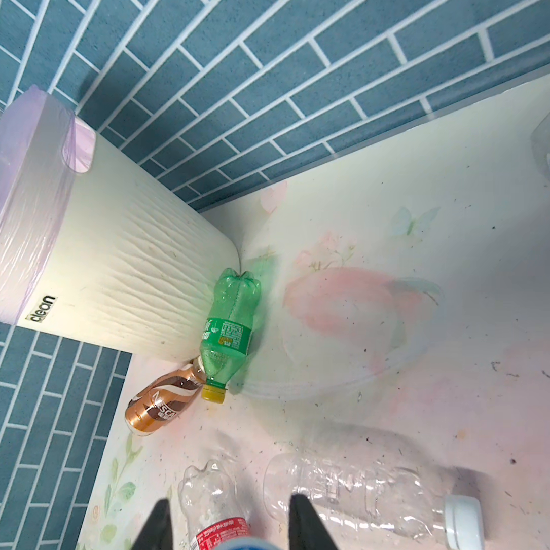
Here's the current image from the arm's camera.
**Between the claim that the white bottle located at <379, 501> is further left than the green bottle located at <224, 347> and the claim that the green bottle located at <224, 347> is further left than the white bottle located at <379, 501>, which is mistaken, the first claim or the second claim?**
The first claim

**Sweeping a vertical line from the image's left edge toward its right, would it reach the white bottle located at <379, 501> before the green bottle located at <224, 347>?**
No

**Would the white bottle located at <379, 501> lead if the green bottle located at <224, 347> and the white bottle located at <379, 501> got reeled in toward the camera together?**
Yes

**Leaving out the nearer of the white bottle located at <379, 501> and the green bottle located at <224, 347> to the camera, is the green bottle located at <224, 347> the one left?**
Yes

